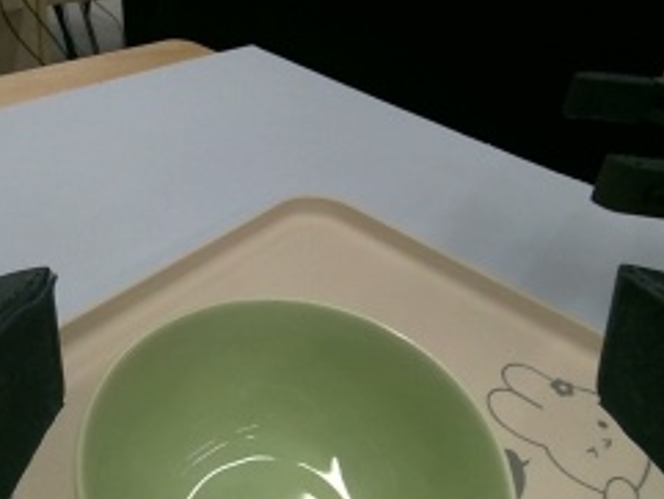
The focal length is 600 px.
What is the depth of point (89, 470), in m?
0.157
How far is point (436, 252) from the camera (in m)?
0.347
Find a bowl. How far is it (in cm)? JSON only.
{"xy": [290, 456], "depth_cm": 22.8}
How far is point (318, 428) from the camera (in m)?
0.225
